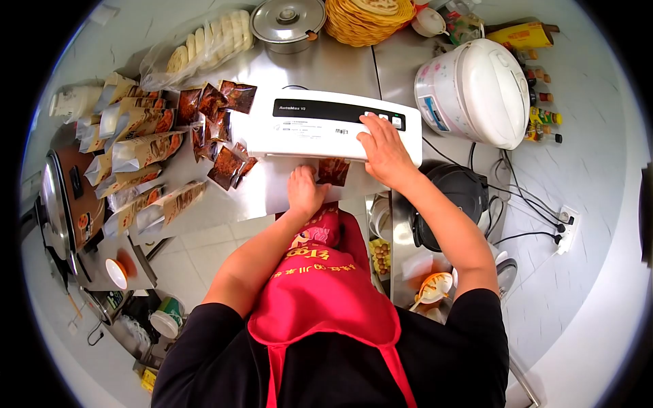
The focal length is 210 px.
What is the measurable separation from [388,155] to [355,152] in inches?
2.91

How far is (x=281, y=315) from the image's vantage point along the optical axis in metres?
0.252

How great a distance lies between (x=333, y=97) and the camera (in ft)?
1.296

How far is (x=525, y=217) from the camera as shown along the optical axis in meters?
0.633

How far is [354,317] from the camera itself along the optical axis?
25.8 centimetres

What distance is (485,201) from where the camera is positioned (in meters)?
0.581

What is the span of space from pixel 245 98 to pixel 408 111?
1.324 feet

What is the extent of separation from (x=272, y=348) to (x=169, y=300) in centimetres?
205.0

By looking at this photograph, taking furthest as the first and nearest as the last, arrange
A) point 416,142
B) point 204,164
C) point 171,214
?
point 204,164, point 416,142, point 171,214

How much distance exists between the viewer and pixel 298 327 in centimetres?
22.0

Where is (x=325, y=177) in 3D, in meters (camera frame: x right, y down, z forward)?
(-0.033, -0.097, 0.537)

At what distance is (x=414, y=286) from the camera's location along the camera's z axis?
0.778 metres

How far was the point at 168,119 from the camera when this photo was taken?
0.369 m

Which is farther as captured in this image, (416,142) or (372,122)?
(416,142)

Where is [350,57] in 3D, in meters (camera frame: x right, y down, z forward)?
(0.038, -0.466, 0.490)

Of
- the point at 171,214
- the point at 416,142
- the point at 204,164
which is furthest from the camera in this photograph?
the point at 204,164

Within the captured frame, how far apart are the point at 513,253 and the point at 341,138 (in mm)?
945

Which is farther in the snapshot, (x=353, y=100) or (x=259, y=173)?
(x=259, y=173)

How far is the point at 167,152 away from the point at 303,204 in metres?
0.388

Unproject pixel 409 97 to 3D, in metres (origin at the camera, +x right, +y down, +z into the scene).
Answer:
(0.206, -0.338, 0.503)

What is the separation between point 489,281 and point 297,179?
18.28 inches

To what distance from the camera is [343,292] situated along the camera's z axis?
30.6 cm

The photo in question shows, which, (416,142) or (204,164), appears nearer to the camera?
(416,142)
